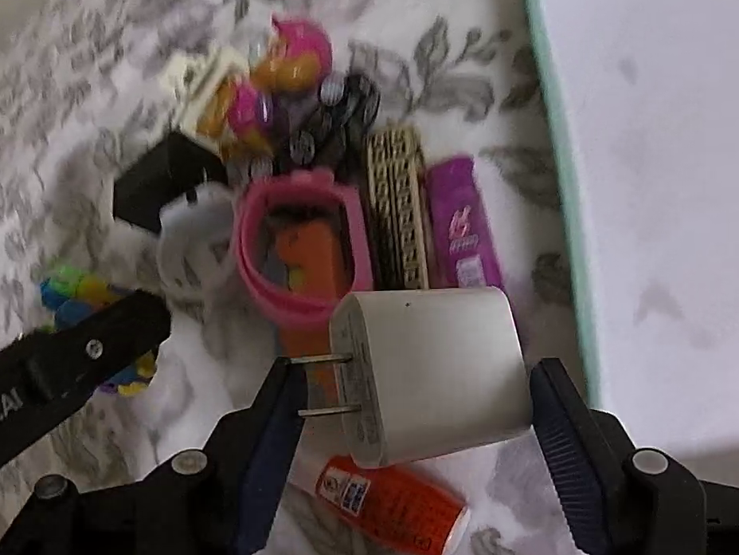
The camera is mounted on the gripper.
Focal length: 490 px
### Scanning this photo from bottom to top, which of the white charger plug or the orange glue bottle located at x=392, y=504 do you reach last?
the white charger plug

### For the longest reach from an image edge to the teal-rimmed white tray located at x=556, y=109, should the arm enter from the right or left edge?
left

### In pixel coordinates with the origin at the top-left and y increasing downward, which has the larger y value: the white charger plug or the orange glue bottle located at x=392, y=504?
the orange glue bottle

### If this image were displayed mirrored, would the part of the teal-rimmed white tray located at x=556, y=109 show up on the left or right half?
left

